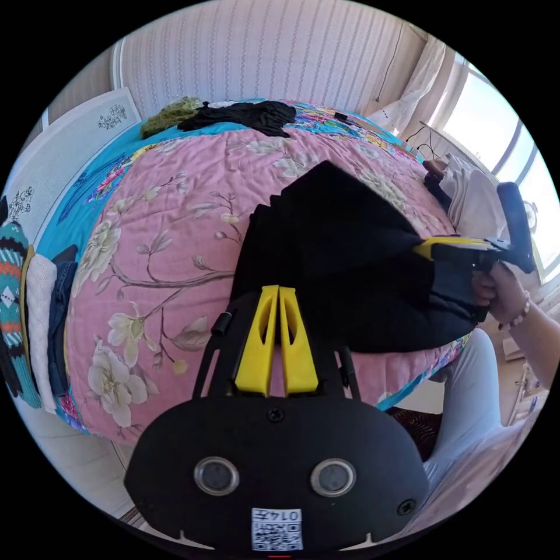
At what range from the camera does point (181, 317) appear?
0.240 meters

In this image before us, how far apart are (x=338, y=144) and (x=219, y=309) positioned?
2.877 feet

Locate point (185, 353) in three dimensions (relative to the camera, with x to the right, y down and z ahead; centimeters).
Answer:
(-15.2, 10.7, 22.0)

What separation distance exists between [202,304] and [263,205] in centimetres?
24.3

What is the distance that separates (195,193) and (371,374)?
574 millimetres

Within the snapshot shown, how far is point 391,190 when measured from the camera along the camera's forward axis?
50.7cm

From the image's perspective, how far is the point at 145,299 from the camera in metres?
0.238

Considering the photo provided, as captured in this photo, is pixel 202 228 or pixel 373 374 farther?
pixel 202 228

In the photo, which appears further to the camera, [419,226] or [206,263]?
[419,226]

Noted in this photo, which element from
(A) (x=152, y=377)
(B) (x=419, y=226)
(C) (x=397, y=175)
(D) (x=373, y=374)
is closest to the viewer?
(A) (x=152, y=377)

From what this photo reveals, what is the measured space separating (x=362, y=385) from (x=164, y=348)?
346 mm

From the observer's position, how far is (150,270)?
261 millimetres

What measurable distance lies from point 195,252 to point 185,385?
234mm

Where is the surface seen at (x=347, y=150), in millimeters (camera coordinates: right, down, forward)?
(304, -636, 579)

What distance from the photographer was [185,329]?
234 mm

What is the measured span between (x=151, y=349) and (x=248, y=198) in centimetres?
37.3

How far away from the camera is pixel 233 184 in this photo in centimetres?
38.0

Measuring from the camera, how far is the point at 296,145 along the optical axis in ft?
1.726

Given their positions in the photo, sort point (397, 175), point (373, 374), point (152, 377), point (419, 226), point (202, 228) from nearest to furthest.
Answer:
1. point (152, 377)
2. point (373, 374)
3. point (202, 228)
4. point (419, 226)
5. point (397, 175)

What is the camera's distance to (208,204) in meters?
0.339

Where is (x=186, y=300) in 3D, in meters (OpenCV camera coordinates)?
(-0.163, 0.024, 0.251)

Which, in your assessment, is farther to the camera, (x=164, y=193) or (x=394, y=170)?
(x=394, y=170)

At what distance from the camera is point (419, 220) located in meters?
0.448
